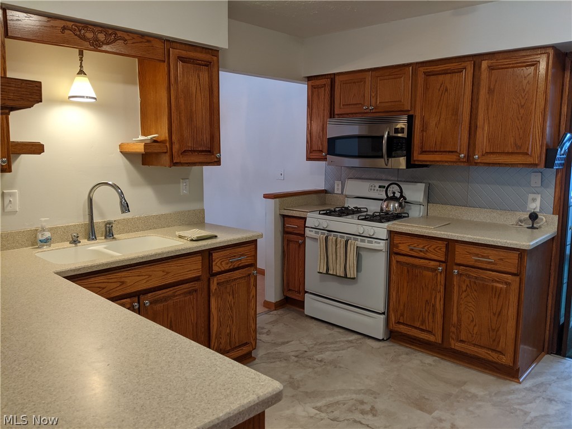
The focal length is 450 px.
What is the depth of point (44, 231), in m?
2.514
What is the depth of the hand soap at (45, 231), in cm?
253.7
